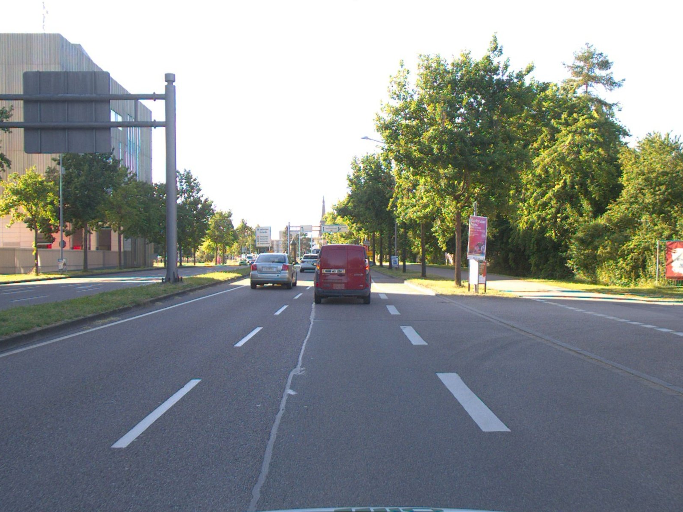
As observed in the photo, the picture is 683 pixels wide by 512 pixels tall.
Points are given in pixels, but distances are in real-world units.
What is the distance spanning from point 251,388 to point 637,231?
27.5 metres

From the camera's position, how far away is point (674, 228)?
30.6m

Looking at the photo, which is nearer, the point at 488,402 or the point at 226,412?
the point at 226,412

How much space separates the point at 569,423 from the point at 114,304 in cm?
1300

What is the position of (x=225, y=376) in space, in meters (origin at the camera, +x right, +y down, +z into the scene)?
(-1.45, 1.43, 8.62)

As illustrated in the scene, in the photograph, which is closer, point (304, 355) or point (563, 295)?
point (304, 355)

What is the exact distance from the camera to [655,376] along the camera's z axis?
883 centimetres

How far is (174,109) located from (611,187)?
27.5 m

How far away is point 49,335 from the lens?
39.8ft

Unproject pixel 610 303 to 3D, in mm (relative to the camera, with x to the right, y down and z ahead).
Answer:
(8109, 1363, 20651)

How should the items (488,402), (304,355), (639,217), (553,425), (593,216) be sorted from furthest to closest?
(593,216)
(639,217)
(304,355)
(488,402)
(553,425)

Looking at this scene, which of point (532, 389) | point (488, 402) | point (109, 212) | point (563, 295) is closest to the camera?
point (488, 402)

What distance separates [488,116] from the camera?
27.7 meters

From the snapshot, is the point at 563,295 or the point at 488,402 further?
the point at 563,295

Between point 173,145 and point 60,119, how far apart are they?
4.51 metres

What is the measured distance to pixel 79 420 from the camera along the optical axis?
20.8ft

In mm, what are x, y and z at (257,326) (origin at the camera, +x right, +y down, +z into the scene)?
(-1769, 1407, 14563)

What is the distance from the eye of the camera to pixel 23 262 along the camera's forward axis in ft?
205

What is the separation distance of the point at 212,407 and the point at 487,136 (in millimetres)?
22523

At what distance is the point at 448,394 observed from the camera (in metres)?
7.61

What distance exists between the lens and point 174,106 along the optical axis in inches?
1041

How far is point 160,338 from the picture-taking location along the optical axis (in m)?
12.3

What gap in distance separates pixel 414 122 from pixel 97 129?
12.9 meters
